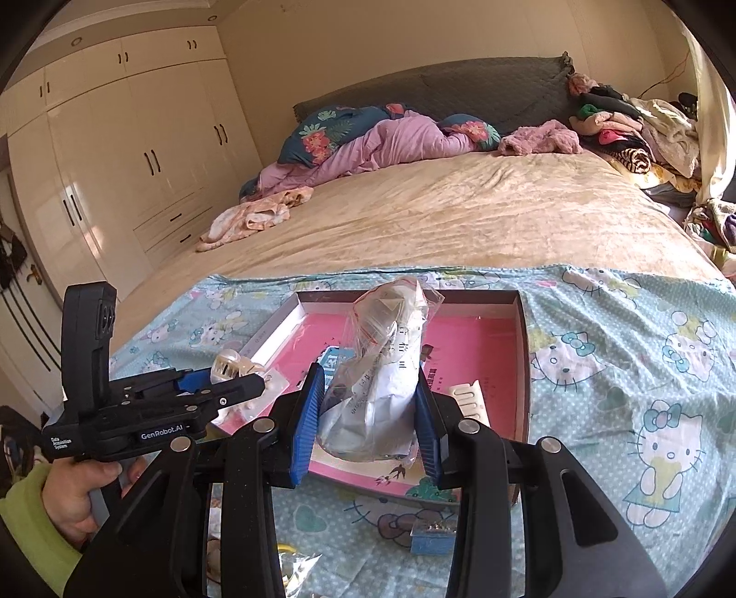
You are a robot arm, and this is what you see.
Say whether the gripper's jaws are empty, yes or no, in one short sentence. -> No, the jaws are holding a clear plastic bag with something white inside.
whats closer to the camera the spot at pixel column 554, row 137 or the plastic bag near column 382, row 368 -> the plastic bag near column 382, row 368
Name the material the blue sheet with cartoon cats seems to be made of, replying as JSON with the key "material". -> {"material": "fabric"}
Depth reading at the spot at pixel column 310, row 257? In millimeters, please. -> approx. 586 mm
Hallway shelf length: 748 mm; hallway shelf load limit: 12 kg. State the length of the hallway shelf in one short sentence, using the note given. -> The hallway shelf is 748 mm long.
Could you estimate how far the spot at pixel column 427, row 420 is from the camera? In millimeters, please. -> approx. 80 mm
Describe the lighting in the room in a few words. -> Soft, warm indoor daylight
